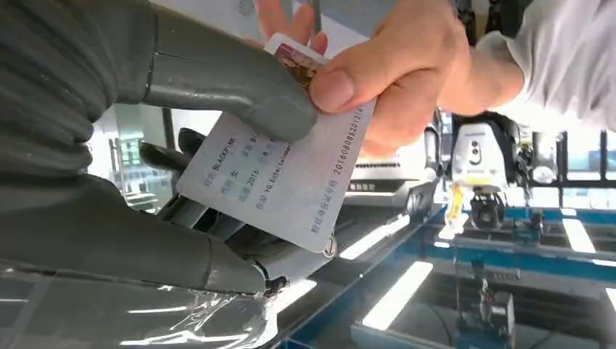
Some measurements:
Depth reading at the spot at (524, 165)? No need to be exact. approximately 6 feet
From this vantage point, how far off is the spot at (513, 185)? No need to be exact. approximately 6 feet
